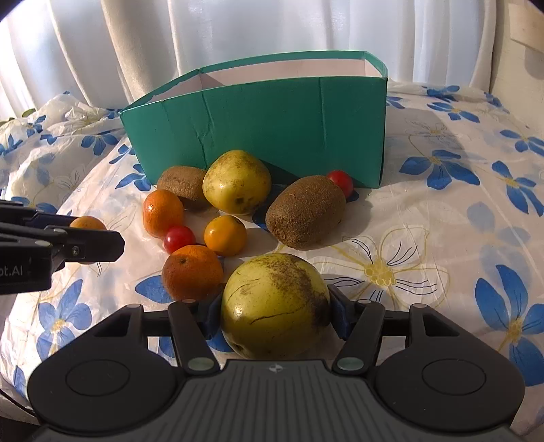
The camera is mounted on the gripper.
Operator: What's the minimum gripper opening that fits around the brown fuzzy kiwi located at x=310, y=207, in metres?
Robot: 0.06 m.
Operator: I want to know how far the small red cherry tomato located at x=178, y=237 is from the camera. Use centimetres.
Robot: 20 cm.
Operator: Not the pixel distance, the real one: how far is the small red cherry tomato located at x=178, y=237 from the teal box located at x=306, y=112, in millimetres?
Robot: 146 mm.
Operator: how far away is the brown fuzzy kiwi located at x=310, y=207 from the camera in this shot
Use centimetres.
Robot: 18 cm.
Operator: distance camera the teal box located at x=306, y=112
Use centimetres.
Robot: 19 cm.
